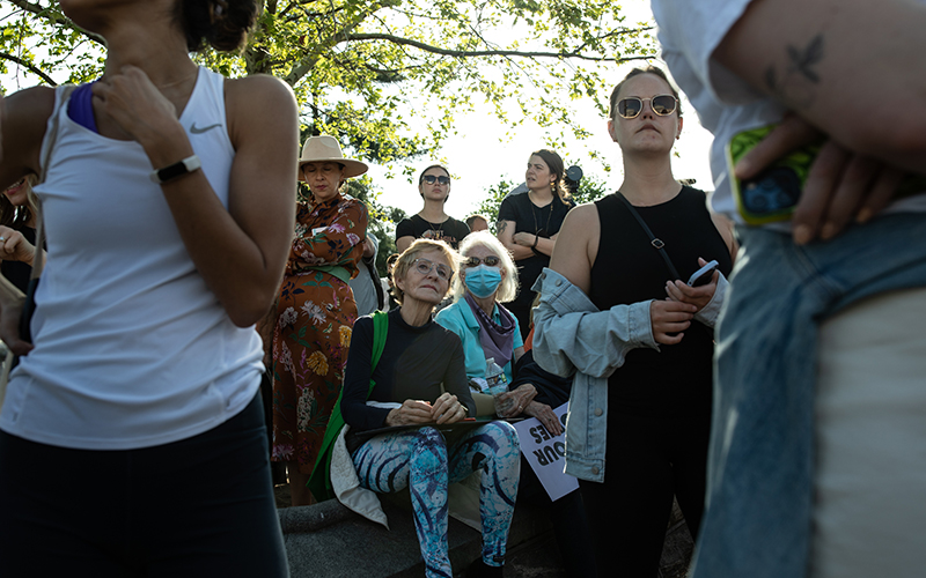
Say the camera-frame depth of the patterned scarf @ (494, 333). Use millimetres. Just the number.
3831

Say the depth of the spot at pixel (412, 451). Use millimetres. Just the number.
2936

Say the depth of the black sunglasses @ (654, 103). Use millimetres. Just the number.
2494

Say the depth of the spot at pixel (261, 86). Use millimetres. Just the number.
1891

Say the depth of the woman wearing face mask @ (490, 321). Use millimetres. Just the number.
3835

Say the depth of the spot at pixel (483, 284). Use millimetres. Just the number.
3909

